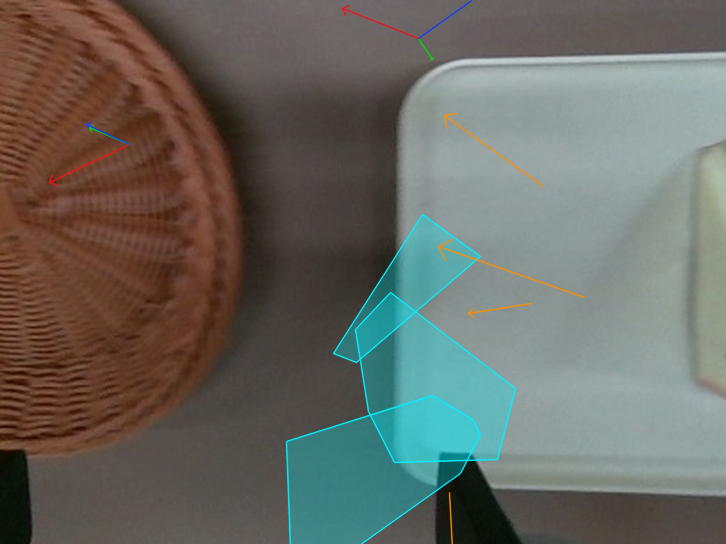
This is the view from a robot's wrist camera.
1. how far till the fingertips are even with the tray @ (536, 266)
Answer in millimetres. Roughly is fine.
233 mm forward.
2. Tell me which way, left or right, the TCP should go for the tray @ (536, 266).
It's right for the tray @ (536, 266).
